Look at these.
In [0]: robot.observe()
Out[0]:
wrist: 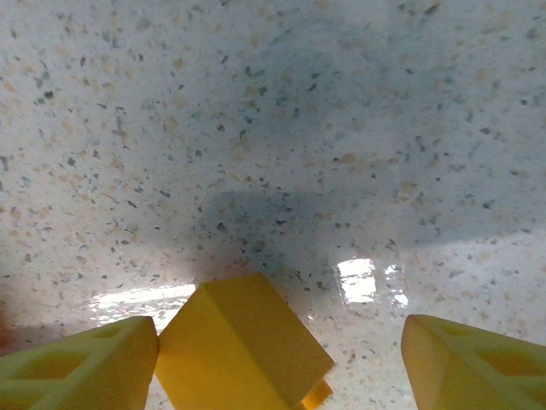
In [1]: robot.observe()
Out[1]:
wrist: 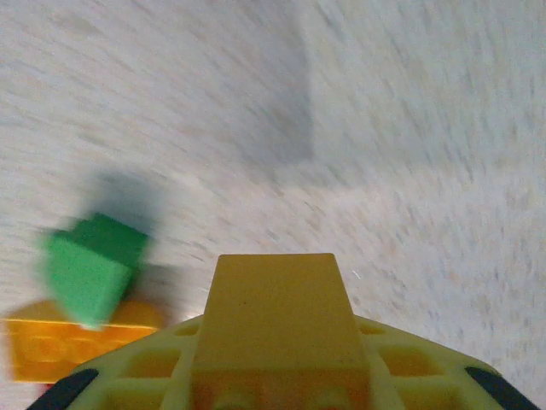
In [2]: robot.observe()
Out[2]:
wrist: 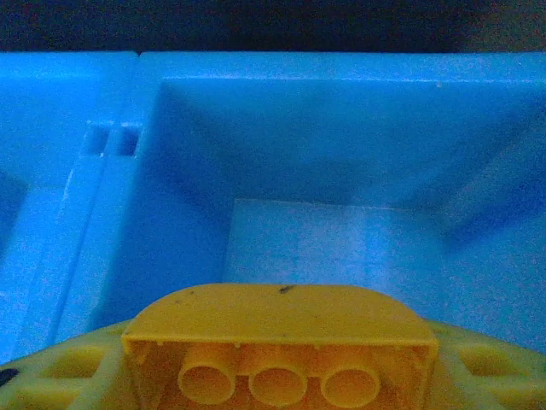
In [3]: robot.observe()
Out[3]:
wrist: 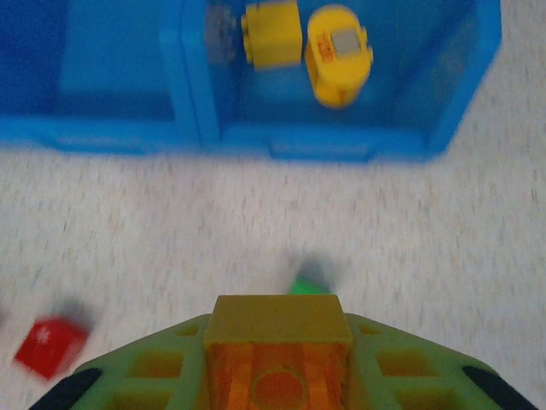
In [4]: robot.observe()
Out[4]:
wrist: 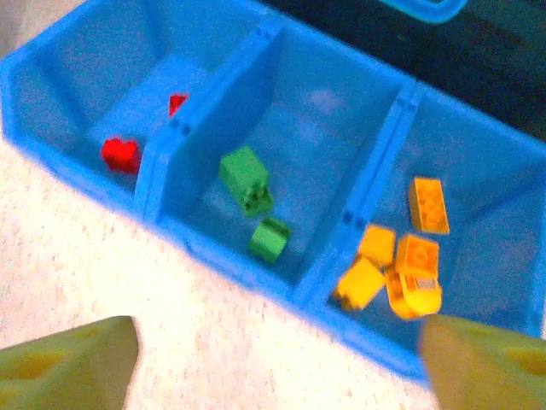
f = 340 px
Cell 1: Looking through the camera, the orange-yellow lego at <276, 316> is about 7 centimeters away.
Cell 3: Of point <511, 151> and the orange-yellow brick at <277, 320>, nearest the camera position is the orange-yellow brick at <277, 320>.
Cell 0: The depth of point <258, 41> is 9 centimeters.
